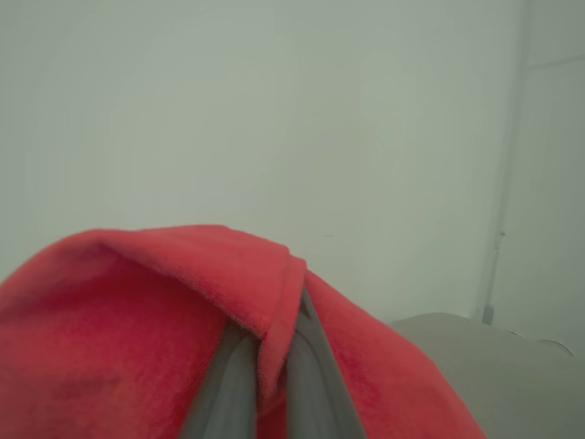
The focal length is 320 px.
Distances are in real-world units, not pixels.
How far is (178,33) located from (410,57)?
583 millimetres

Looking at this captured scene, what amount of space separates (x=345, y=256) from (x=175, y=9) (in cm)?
68.5

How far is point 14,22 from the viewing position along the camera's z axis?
0.462 meters

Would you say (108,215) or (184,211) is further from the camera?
(184,211)

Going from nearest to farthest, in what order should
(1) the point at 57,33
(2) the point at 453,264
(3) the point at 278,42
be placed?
(1) the point at 57,33 → (3) the point at 278,42 → (2) the point at 453,264

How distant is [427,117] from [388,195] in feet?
0.804

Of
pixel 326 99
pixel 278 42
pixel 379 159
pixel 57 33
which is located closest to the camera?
pixel 57 33

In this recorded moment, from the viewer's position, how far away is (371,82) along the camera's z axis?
0.853m

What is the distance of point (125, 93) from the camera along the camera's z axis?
56.2cm

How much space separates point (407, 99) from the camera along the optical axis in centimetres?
89.6

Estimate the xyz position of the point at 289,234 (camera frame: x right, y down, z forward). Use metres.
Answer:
(-0.010, 0.038, 0.789)

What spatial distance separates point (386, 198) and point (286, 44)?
45.8 centimetres

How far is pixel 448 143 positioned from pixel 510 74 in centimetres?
30.1

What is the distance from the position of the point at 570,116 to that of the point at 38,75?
4.073ft

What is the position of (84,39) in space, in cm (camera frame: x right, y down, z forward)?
(-35.2, -30.5, 51.5)

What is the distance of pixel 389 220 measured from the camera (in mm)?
903

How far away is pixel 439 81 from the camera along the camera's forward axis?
911 mm

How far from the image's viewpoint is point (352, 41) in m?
0.793

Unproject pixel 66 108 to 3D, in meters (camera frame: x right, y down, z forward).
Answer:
(-0.388, -0.192, 0.517)

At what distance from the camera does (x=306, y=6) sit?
28.21 inches

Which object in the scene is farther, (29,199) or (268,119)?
(268,119)

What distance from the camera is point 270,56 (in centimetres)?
69.8
